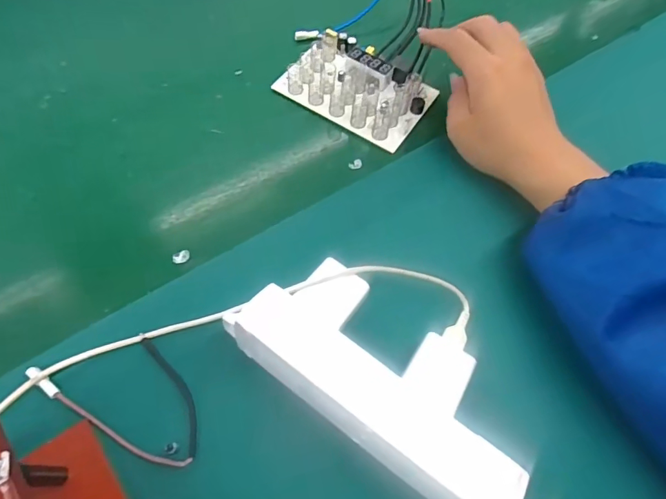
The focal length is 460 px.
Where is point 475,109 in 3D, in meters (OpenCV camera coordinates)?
(0.106, -0.104, 0.341)

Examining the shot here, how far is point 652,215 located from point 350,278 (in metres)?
0.180

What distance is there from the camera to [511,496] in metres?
0.224

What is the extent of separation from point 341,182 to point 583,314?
200mm

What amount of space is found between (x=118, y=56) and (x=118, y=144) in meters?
0.113

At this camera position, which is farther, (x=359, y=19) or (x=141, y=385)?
(x=359, y=19)

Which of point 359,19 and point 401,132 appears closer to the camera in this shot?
point 401,132

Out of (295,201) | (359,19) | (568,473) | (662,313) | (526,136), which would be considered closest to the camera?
(662,313)

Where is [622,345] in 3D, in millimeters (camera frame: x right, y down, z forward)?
(166, 55, 262)

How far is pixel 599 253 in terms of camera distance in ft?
0.891

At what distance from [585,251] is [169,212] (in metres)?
0.285

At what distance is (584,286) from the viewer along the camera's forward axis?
274 millimetres

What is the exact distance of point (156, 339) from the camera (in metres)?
0.289

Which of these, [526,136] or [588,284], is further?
[526,136]

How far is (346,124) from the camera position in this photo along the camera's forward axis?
15.57 inches

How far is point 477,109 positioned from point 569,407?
21.7 cm

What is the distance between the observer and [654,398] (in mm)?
255

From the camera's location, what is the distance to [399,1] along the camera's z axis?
16.95 inches

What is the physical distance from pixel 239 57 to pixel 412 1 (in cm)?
16.9

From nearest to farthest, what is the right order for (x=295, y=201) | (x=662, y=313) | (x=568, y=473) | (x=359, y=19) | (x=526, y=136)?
(x=662, y=313), (x=568, y=473), (x=526, y=136), (x=295, y=201), (x=359, y=19)

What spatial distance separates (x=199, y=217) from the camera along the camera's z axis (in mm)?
348

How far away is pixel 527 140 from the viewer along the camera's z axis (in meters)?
0.325

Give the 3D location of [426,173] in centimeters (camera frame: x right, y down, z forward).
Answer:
(7.7, -6.3, 37.9)
